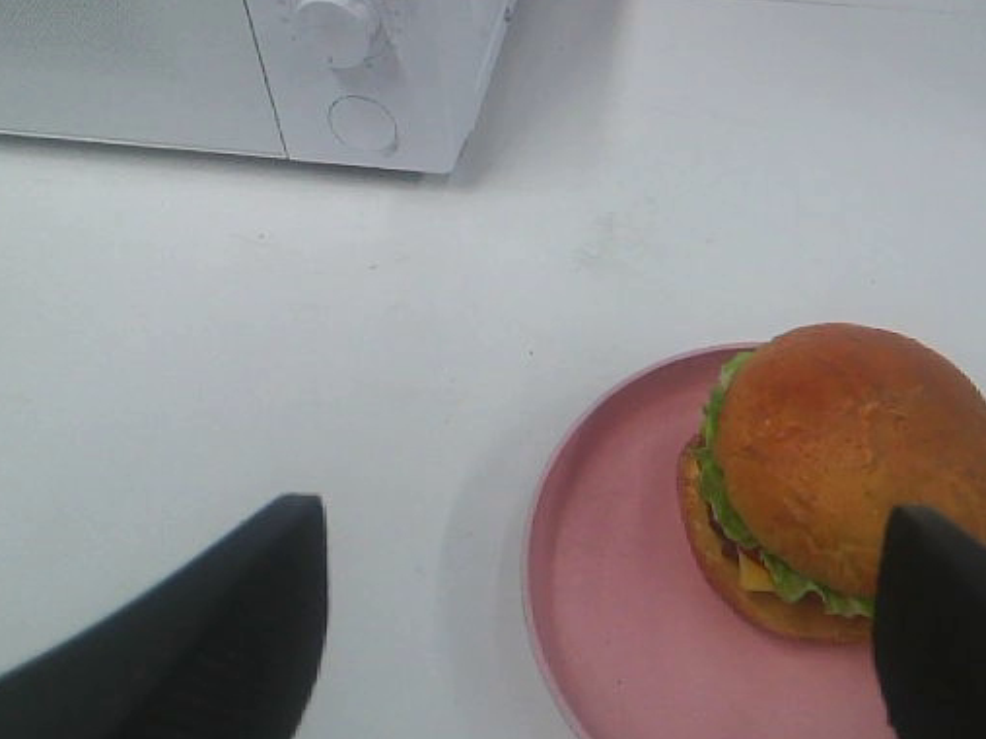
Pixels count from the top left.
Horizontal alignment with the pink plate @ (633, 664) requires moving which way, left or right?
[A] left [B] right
B
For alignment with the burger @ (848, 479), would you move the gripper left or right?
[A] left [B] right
B
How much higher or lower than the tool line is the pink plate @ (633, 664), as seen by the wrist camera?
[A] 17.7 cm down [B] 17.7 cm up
A
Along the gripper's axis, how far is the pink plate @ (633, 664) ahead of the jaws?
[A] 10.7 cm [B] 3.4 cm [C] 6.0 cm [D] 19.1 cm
D
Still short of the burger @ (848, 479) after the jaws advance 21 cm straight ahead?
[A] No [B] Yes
A
